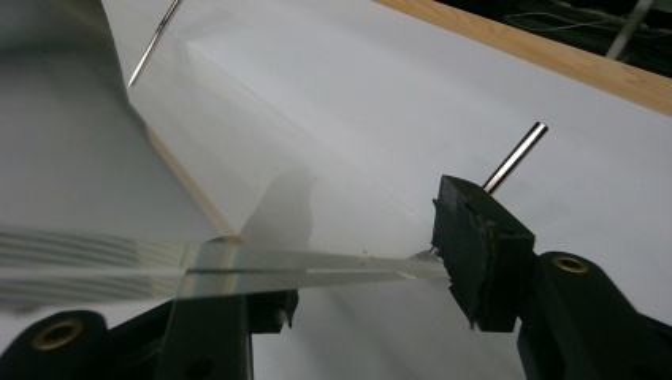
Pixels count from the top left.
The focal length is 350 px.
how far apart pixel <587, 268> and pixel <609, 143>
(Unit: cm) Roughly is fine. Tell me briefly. Straight-line distance, pixel <587, 268> to pixel <609, 143>: 19 cm.
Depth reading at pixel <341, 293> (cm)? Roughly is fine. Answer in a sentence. Pixel <341, 293> appears at a camera distance of 15 cm.
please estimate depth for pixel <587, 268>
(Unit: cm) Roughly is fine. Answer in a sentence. In this image, the depth of pixel <587, 268> is roughly 7 cm.
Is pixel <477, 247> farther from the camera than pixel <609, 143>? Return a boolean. False
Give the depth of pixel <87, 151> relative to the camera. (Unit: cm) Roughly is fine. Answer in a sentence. The camera's distance to pixel <87, 151> comes out to 22 cm.
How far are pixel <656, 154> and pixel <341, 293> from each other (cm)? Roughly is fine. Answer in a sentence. A straight line from pixel <656, 154> to pixel <341, 293> would be 21 cm long.
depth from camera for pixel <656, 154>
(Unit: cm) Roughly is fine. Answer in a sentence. The depth of pixel <656, 154> is 20 cm.
